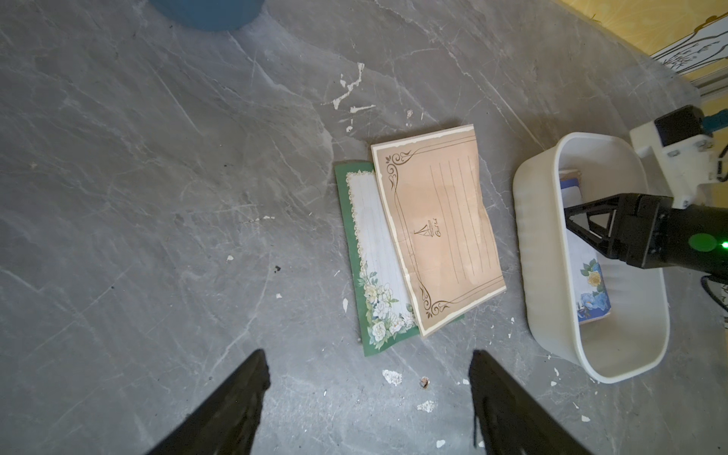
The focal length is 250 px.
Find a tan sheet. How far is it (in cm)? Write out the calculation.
Location: (428, 182)
Endpoints: (421, 135), (459, 314)
Span in the image = √((459 - 421)² + (314 - 135)²) = 183 px
True span ≈ 18.3 cm
Depth = focal length · true span / span in the image = 250 · 18.3 / 183 = 25.0 cm
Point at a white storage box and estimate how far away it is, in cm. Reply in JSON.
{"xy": [618, 346], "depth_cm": 30.3}
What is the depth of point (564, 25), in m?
0.40
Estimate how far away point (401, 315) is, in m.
0.25
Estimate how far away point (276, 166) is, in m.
0.23
